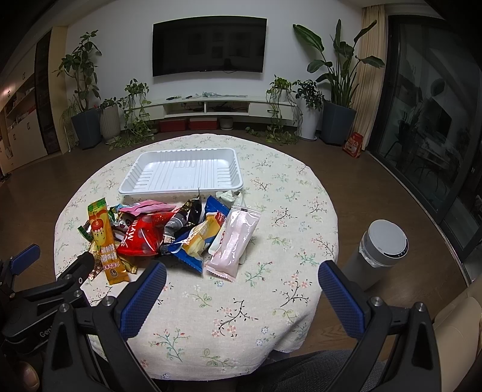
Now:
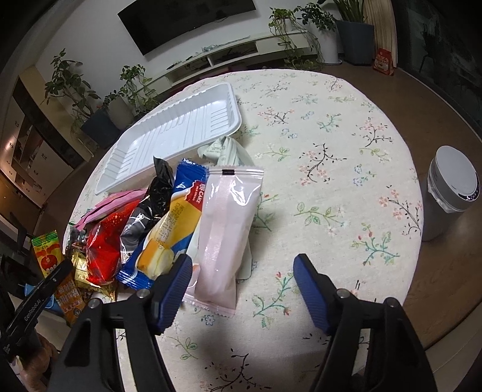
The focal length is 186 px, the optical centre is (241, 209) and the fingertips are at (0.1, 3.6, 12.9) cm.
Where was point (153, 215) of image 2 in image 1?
[187, 220]
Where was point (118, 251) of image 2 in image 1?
[161, 235]
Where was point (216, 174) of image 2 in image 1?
[236, 209]
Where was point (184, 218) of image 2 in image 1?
[212, 227]
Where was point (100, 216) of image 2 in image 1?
[147, 212]
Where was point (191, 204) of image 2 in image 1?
[216, 220]
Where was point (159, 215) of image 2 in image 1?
[192, 222]
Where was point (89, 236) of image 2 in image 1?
[135, 221]
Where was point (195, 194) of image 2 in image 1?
[218, 216]
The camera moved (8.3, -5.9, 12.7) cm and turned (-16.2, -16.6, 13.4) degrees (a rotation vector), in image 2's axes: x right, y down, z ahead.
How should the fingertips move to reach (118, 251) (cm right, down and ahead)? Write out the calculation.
In image 1: (161, 235)
Lens distortion: too large to triangulate
Depth: about 14.8 cm
Right of the camera: about -12.0 cm
Down from the camera: about 4.1 cm
Offset = (right, down, depth) - fingertips = (-12.0, 4.1, 14.8) - (0.1, 3.6, 12.9) = (-12.1, 0.5, 1.9) cm
Would closing now pinch that exact spot? no
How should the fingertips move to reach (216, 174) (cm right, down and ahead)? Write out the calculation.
In image 1: (236, 209)
Lens distortion: small
Without the rotation = (236, 209) rotated by (16.2, 16.6, -13.4) degrees = (285, 149)
Shift in x = 285 - 216 = 69 px
Pixels from centre = 285 - 241 = 44 px
Depth = (focal length * move right - pixels from centre * move ahead) / shift = (186 * 8.3 - 44 * 12.7) / 69 = (1543.8 - 558.8) / 69 = 985 / 69 = 14.3 cm
Right of the camera = (x - centre x) * depth / focal length = (216 - 241) * 14.3 / 186 = -1.9 cm
Down from the camera = (y - centre y) * depth / focal length = (174 - 209) * 14.3 / 186 = -2.7 cm
Offset = (right, down, depth) - fingertips = (-1.9, -2.7, 14.3) - (0.1, 3.6, 12.9) = (-2.0, -6.3, 1.4) cm
Would closing now pinch that exact spot? no
